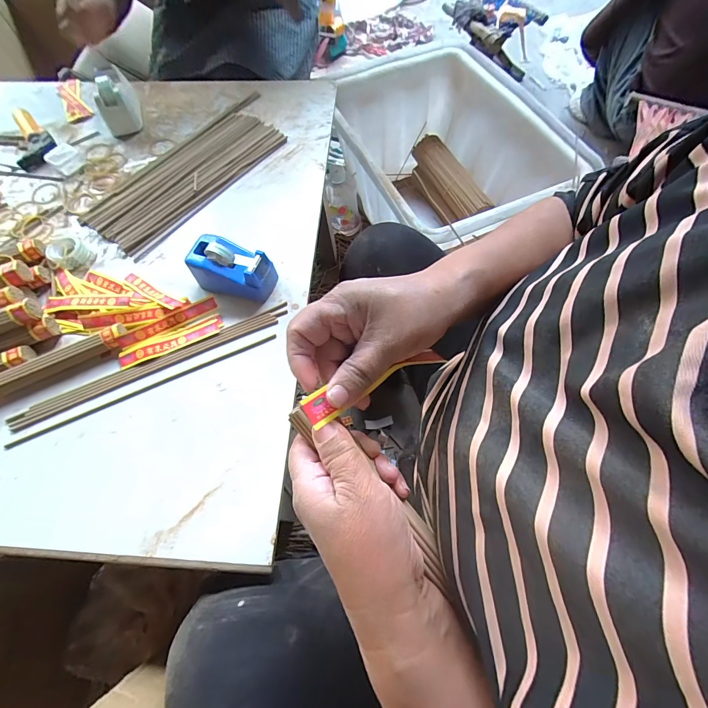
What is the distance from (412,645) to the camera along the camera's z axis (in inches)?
6.64

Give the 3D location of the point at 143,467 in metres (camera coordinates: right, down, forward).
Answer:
(-0.227, 0.122, 0.374)

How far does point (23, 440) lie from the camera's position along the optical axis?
38.7 centimetres

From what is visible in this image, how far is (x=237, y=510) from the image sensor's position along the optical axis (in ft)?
1.149

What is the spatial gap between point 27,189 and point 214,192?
1.029ft

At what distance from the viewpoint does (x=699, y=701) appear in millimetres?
99

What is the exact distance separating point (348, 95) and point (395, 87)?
0.127 meters

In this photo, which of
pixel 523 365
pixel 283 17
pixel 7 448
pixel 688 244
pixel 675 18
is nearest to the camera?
pixel 688 244

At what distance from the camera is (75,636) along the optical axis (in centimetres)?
57.7

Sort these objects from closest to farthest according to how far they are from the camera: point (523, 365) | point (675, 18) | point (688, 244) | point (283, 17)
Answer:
1. point (688, 244)
2. point (523, 365)
3. point (283, 17)
4. point (675, 18)

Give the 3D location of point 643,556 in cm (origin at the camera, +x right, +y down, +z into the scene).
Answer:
(10.4, 7.3, 12.5)

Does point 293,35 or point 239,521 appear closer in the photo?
point 239,521

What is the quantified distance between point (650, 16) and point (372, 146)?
784mm

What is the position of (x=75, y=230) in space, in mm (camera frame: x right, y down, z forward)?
(-415, -184, 518)

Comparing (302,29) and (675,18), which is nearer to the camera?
(302,29)

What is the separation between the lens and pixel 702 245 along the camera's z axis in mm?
143

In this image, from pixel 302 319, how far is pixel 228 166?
0.484 metres

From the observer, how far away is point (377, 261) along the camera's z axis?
453 mm

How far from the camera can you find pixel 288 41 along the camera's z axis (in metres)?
0.776

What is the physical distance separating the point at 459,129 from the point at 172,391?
38.71 inches

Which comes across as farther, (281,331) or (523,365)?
(281,331)

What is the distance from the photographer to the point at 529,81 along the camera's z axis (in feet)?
4.124

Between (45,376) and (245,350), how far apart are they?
239 mm
